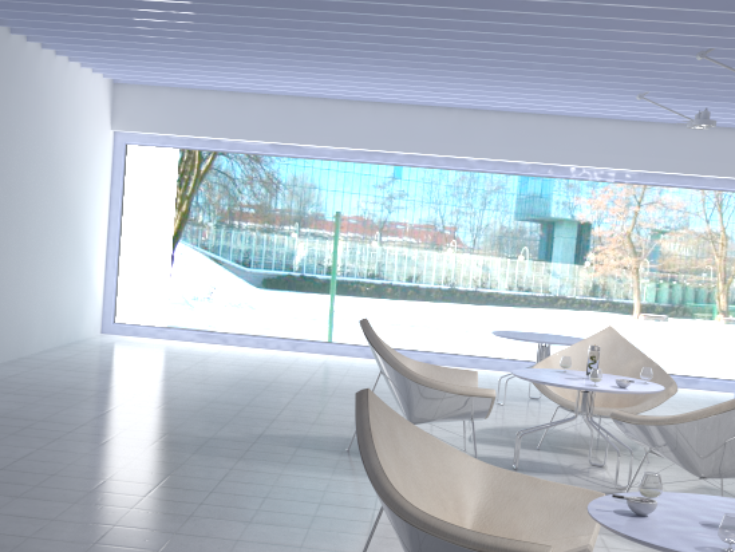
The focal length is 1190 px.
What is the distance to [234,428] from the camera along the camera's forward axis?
708 centimetres

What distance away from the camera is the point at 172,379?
29.2 feet

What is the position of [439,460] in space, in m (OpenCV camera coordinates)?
(0.24, 0.60, 3.88)

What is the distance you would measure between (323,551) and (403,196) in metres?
8.85

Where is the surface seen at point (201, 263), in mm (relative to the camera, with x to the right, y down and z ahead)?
(-1871, -143, 13322)

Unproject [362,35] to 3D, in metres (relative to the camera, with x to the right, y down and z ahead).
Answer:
(-0.04, -1.56, 7.85)

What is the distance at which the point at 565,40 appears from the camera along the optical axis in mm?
7432

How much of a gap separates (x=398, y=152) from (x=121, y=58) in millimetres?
2905

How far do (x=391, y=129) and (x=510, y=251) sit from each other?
2.47 meters

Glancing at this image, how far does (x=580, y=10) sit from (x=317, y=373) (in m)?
4.59

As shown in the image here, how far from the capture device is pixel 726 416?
18.0 ft

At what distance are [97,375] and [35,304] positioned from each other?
128 centimetres

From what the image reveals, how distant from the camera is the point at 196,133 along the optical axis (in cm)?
1148

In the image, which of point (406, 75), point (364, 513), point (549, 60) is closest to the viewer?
point (364, 513)

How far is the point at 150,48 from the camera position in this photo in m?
8.98

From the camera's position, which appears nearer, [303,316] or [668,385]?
[668,385]

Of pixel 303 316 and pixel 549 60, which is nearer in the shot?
pixel 549 60

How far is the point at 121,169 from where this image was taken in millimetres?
11681

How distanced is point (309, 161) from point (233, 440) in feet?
22.6

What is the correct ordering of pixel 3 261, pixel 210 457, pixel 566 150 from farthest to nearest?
1. pixel 566 150
2. pixel 3 261
3. pixel 210 457

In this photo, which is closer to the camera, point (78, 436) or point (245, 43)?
point (78, 436)

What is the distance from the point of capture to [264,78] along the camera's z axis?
33.9 feet

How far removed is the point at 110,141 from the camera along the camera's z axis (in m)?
11.5
